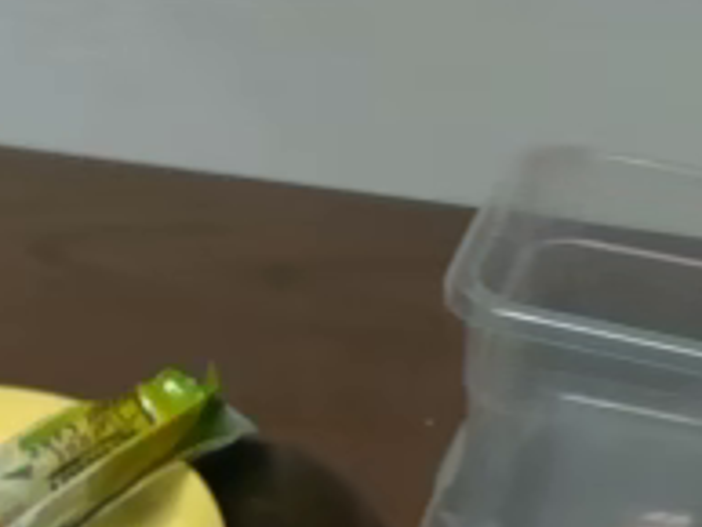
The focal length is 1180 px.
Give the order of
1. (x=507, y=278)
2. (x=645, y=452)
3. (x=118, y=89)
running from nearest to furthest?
(x=507, y=278) < (x=645, y=452) < (x=118, y=89)

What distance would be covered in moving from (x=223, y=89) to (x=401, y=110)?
0.304 feet

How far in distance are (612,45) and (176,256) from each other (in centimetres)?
23.3

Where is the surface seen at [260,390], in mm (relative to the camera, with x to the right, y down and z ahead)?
(-33, 49, 457)

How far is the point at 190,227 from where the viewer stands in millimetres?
585

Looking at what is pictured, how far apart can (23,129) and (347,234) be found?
0.639 ft

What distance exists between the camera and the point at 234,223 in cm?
59.1

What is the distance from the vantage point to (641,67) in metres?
0.579

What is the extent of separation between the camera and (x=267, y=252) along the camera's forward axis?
565 millimetres

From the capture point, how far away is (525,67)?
0.591 m

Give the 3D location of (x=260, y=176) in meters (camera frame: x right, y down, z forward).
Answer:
(-0.046, -0.045, 0.644)

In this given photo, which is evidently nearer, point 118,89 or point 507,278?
point 507,278

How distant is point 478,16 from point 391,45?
46mm

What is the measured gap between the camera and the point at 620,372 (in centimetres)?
32.6

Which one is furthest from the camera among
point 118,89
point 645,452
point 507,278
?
point 118,89

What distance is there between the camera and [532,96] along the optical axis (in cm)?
59.7

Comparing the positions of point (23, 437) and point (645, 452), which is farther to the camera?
point (645, 452)

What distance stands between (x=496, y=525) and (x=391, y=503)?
38mm

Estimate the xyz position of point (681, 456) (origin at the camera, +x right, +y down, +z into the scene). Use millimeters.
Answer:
(117, 68, 403)

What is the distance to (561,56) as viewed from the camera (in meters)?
0.585

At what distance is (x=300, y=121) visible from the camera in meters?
0.627

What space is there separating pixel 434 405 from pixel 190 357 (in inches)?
3.91

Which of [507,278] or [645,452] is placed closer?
[507,278]
